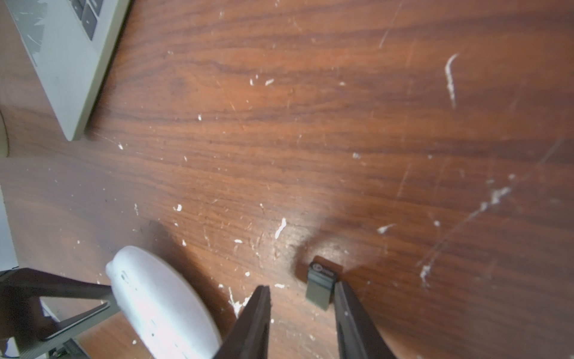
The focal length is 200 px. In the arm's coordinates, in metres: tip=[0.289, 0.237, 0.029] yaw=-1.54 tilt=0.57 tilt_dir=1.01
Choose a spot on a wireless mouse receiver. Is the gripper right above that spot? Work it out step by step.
Wireless mouse receiver: at (321, 284)
Where the gripper would land: (304, 283)
Error right in the image ~ 0.010 m
Error up in the image ~ 0.005 m
Image right, in the arm's axes = (cos(yaw), sin(yaw)) = (cos(-1.54), sin(-1.54)) = (0.031, -1.000)
Image up, in the arm's axes = (-sin(yaw), cos(yaw)) = (1.000, 0.031)
Move = error right * image right + error up * image up = 0.010 * (0.031, -1.000) + 0.005 * (1.000, 0.031) = (0.005, -0.010) m
New position = tip + move = (0.289, 0.237) + (0.005, -0.010) = (0.294, 0.227) m
Length of the move = sqrt(0.005**2 + (-0.010)**2) = 0.011 m
Lined up (within 0.02 m)? 0.011 < 0.02, so yes
